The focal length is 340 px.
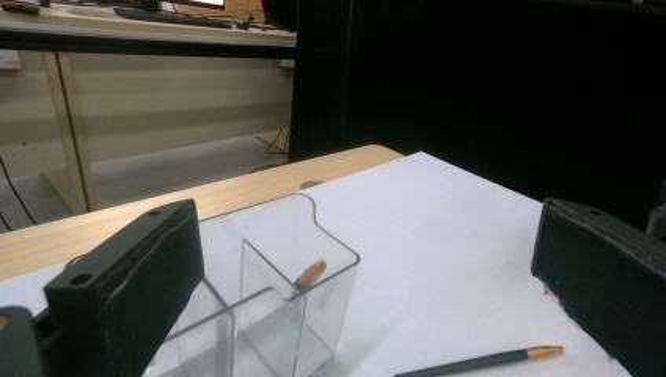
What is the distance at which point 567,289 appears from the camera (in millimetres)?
81

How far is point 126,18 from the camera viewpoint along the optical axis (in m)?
1.23

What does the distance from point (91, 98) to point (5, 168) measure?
333 mm

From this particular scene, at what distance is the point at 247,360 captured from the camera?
0.502ft

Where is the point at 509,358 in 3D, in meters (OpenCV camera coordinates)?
(0.131, 0.127, 0.251)

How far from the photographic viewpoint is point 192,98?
145.3cm

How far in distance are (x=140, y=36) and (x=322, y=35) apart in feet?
2.14

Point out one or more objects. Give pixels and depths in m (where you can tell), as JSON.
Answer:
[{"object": "pen holder", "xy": [267, 313], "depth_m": 0.149}, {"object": "leaning pen", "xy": [311, 274]}, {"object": "loose pen", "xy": [479, 360], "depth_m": 0.245}]

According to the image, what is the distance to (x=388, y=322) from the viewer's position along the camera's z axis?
0.884ft

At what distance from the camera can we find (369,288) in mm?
300

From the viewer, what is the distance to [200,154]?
76.12 inches

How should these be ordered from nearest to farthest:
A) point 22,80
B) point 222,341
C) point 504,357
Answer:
point 222,341 → point 504,357 → point 22,80

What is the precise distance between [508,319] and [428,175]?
0.29 m

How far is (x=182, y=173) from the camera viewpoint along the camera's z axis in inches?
69.06

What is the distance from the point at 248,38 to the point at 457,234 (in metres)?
1.39

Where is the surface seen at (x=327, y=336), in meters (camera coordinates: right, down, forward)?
(-0.004, 0.091, 0.209)

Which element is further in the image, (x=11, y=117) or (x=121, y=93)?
(x=121, y=93)

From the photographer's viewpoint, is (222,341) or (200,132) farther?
(200,132)
